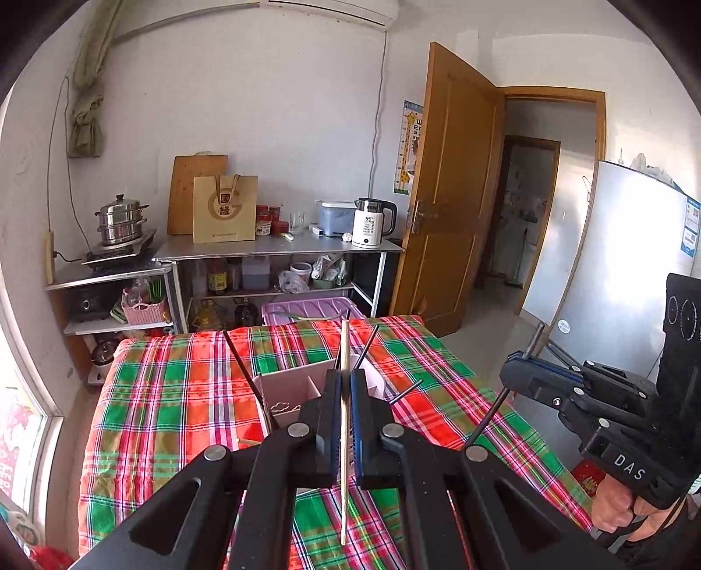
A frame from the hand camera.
(1) Of pixel [503, 231] and pixel [552, 233], which has the smaller depth?
A: pixel [503, 231]
B: pixel [552, 233]
Solution: B: pixel [552, 233]
(2) Note to self: check how much farther pixel [381, 209] is from the camera than pixel [266, 371].
A: 1.49 meters
B: 0.74 meters
Solution: B: 0.74 meters
(3) What's farther from the viewpoint: pixel [450, 261] or pixel [135, 209]?
A: pixel [450, 261]
B: pixel [135, 209]
Solution: A: pixel [450, 261]
(4) Pixel [357, 222]: less than 3 meters from camera?
A: Yes
B: No
Solution: A: Yes
